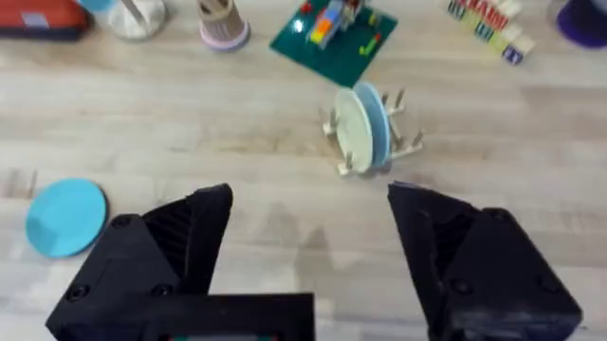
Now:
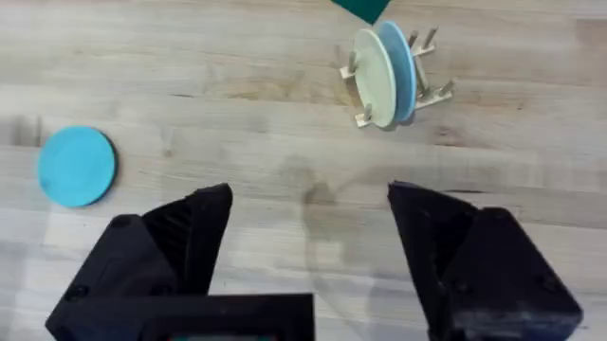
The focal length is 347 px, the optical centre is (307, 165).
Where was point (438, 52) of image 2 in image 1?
[407, 112]
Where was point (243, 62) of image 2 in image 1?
[235, 121]
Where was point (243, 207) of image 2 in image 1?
[232, 253]
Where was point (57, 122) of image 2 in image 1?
[52, 175]
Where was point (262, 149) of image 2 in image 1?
[250, 197]
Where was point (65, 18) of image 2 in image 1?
[74, 83]
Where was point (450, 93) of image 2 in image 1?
[420, 144]
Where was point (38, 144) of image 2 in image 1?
[30, 196]
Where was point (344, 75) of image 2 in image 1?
[327, 129]
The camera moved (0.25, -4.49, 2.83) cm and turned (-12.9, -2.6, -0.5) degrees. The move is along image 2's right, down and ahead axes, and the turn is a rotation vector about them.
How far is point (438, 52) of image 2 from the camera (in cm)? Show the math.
In image 1: (407, 112)
Lens distortion: small
With the camera's turn undone = (407, 112) rotated by (12.9, 2.6, 0.5) degrees = (432, 27)
Parallax in y = 27 − 52 = -25 px
Pixels from centre = 27 − 165 = -138 px
Depth = (focal length × move down − pixels from centre × move ahead) ÷ parallax = (347 × (-4.49) − (-138) × 2.83) ÷ (-25) = (-1558.03 − (-390.54)) ÷ (-25) = -1167.49 ÷ (-25) = 46.7 cm
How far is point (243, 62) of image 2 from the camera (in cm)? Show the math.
In image 1: (235, 121)
Lens distortion: small
With the camera's turn undone = (235, 121) rotated by (12.9, 2.6, 0.5) degrees = (249, 38)
Parallax in y = 38 − 62 = -24 px
Pixels from centre = 38 − 165 = -127 px
Depth = (focal length × move down − pixels from centre × move ahead) ÷ parallax = (347 × (-4.49) − (-127) × 2.83) ÷ (-24) = (-1558.03 − (-359.41)) ÷ (-24) = -1198.62 ÷ (-24) = 49.9 cm
